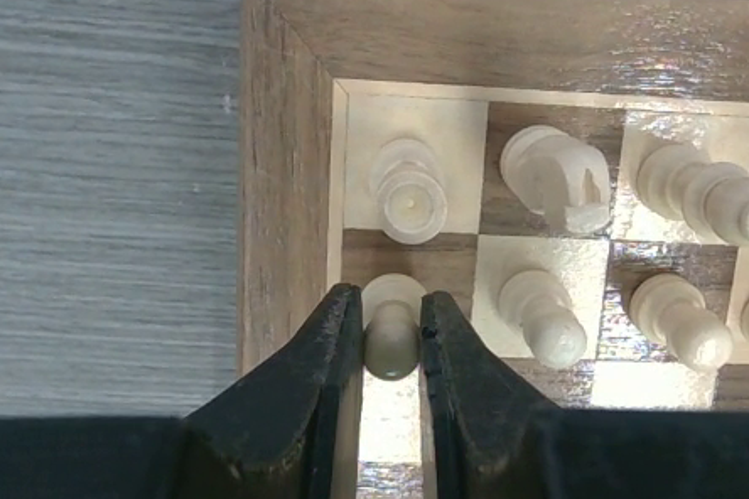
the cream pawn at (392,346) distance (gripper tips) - 0.5 inches
